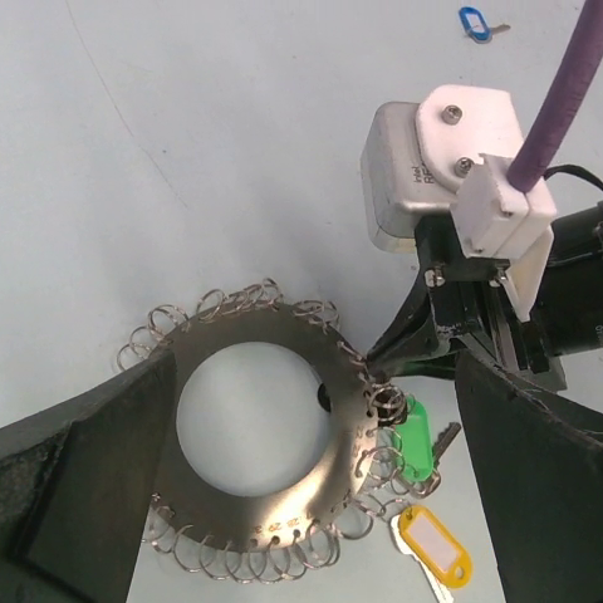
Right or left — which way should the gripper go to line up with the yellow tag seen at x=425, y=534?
Right
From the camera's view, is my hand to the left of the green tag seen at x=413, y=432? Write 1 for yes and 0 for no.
1
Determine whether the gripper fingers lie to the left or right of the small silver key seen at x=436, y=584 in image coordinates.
Left
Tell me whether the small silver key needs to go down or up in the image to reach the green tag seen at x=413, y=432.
Up
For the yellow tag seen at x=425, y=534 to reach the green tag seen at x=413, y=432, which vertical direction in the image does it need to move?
Up
